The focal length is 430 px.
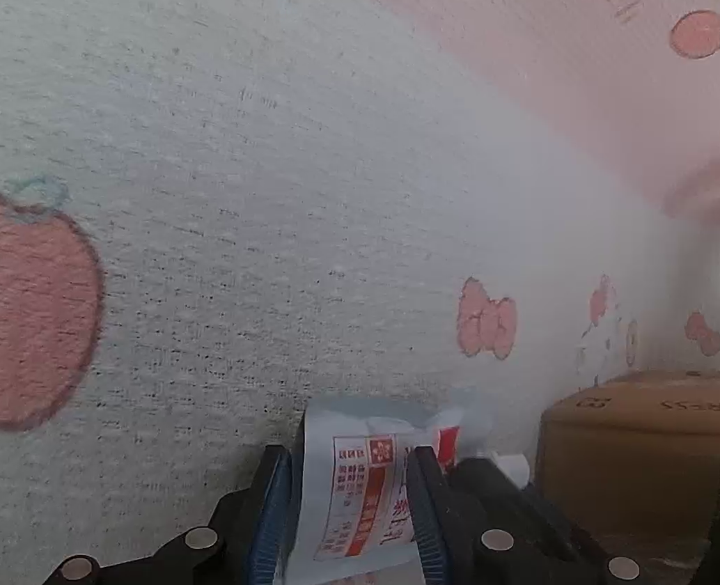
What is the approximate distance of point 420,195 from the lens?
17.7 centimetres

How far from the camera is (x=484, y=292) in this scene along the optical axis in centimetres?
20.1

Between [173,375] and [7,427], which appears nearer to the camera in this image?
[7,427]

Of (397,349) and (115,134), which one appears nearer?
(115,134)

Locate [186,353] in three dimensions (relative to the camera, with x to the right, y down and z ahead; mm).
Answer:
(-47, 16, 109)

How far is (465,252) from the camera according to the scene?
193 millimetres

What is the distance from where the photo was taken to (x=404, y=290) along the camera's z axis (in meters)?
0.17

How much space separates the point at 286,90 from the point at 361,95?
1.37 inches

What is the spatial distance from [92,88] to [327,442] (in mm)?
123

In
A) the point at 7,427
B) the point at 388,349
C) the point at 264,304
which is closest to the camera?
the point at 7,427

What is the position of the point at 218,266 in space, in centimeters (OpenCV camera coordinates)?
(-4.0, -0.8, 11.7)

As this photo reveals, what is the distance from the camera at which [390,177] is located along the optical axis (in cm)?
16.6

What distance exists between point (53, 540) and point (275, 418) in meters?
0.08

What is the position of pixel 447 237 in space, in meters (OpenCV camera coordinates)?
(0.038, -0.025, 0.186)

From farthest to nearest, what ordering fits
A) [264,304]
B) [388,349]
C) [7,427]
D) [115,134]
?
[388,349]
[264,304]
[115,134]
[7,427]

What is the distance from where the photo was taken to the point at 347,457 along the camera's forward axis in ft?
0.39

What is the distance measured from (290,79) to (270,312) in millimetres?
83

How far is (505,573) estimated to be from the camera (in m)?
0.06

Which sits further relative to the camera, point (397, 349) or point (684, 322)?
point (684, 322)

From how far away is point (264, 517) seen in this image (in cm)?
7.9

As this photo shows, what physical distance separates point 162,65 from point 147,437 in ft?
0.35

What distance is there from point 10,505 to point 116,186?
3.45 inches

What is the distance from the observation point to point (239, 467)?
4.54 inches
